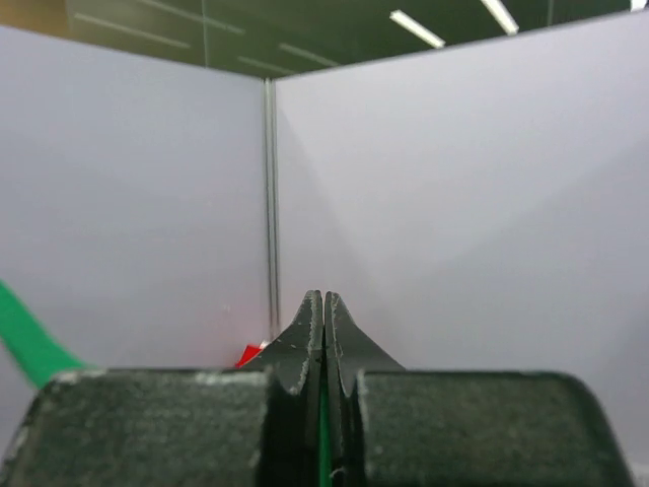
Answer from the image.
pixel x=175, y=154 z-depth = 96.8 centimeters.
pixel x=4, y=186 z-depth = 71.2 centimeters.
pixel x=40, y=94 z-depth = 73.9 centimeters.
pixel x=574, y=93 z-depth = 71.7 centimeters.
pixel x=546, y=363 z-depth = 83.8 centimeters.
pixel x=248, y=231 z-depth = 117.8 centimeters.
